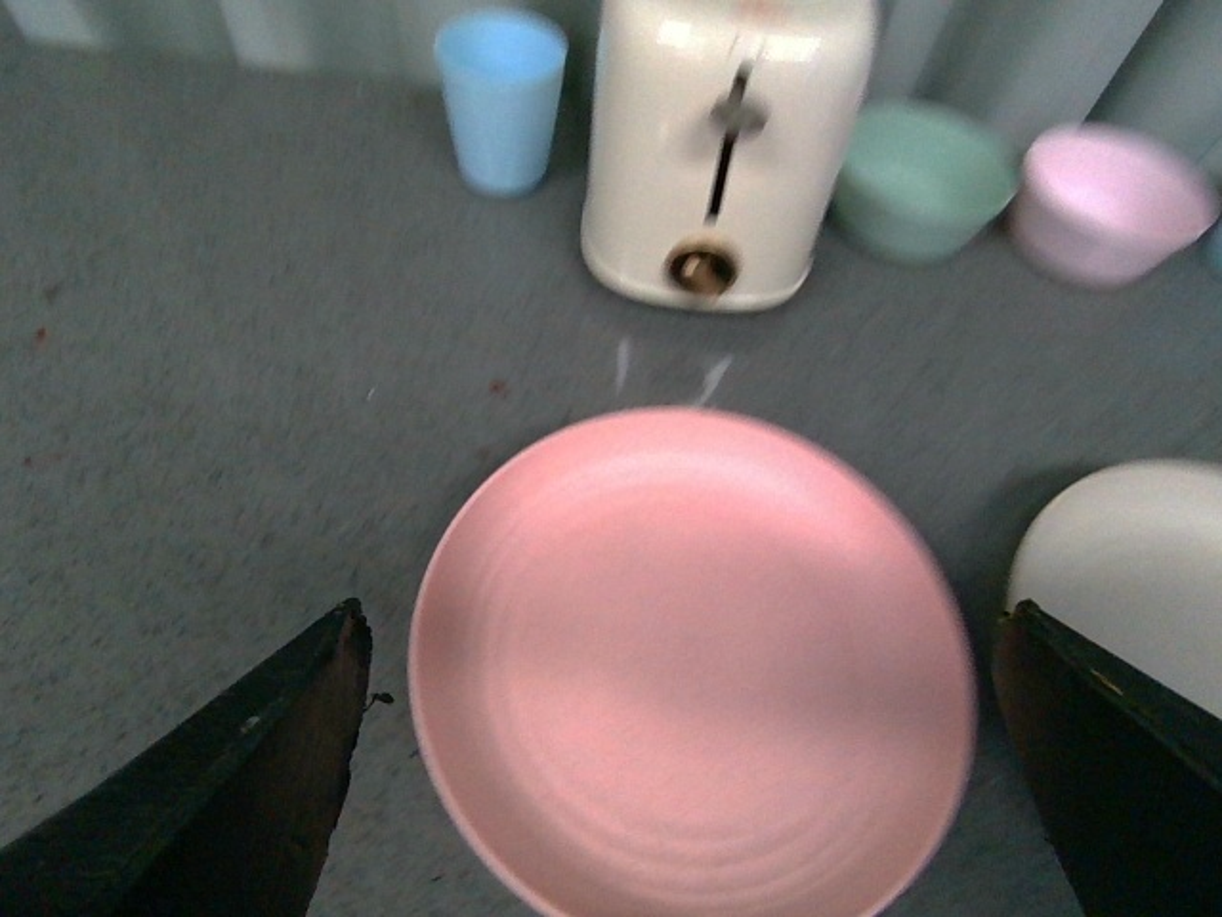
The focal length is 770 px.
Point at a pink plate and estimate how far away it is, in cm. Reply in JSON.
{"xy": [688, 660], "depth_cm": 32.7}
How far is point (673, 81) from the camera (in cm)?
33.5
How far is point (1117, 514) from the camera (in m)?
0.369
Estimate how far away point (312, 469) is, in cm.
37.0
